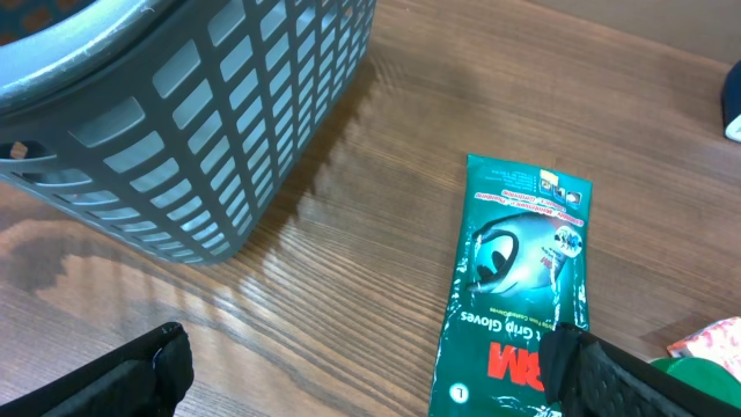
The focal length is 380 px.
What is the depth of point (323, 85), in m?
0.350
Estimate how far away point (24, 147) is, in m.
0.147
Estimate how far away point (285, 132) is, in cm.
31.0
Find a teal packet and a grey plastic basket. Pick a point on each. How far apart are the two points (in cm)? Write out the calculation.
Teal packet: pixel (518, 287), depth: about 35.6 cm
Grey plastic basket: pixel (155, 139), depth: about 16.9 cm
Gap in the image plane: about 26.0 cm
Depth gap = 35.6 - 16.9 = 18.7 cm
Distance = sqrt(gap in the image plane^2 + depth gap^2) = sqrt(26.0^2 + 18.7^2) = 32.0 cm
